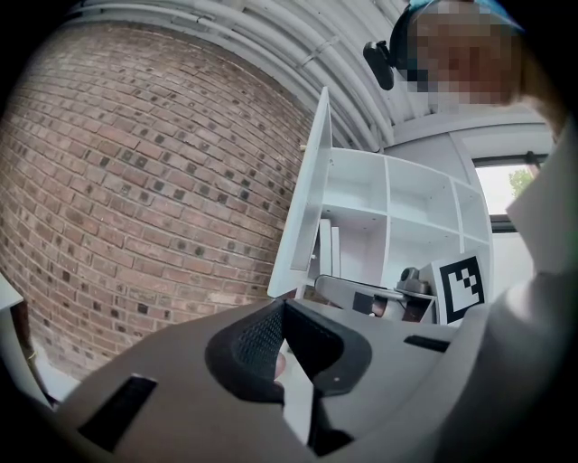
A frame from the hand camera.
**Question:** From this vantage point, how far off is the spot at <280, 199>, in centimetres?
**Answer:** 72.4 centimetres

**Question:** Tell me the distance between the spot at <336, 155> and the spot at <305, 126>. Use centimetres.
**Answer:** 49.0 centimetres

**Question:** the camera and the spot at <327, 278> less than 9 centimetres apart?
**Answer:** no

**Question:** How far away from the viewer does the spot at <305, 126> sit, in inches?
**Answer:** 34.7 inches

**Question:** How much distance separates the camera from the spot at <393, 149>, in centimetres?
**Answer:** 112.1 centimetres

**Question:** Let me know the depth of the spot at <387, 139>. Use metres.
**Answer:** 0.900 metres

